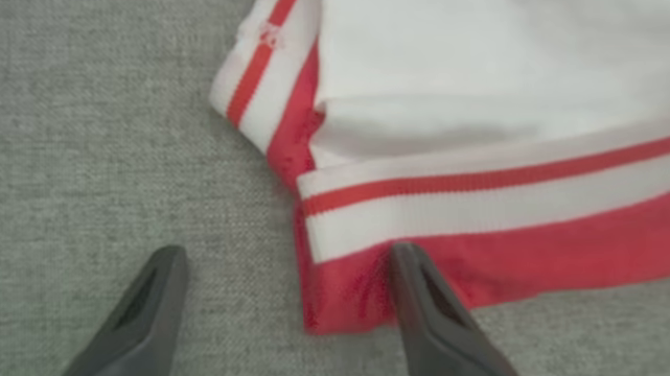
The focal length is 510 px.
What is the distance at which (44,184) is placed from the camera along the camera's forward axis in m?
0.090

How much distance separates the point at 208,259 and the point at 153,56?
0.043 metres

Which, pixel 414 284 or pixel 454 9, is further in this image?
pixel 454 9

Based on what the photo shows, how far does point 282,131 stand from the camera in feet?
0.334

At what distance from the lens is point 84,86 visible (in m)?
0.097

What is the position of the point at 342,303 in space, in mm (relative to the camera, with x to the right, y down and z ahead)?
(1, 22, 97)

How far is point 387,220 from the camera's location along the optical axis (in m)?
0.104

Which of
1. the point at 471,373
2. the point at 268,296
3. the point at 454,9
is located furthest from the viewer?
the point at 454,9

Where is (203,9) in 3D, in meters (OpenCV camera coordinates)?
(-0.028, -0.037, 0.107)

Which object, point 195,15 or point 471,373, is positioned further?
point 195,15

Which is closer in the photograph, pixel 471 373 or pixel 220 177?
pixel 471 373

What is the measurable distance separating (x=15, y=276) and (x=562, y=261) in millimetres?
109

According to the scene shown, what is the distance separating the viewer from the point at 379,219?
0.340 ft

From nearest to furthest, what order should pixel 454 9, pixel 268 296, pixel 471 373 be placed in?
pixel 471 373 → pixel 268 296 → pixel 454 9

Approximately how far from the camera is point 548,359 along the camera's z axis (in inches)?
4.25

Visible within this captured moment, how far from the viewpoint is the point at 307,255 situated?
9.7 cm

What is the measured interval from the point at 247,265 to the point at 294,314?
0.043 feet

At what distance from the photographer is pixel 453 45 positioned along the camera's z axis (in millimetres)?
117

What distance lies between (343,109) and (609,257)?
66mm

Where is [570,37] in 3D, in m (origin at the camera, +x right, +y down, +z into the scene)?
(0.052, -0.034, 0.124)

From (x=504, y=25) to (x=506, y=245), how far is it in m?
0.049

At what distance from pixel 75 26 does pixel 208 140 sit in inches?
1.41

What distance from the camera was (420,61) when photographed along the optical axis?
0.114 meters
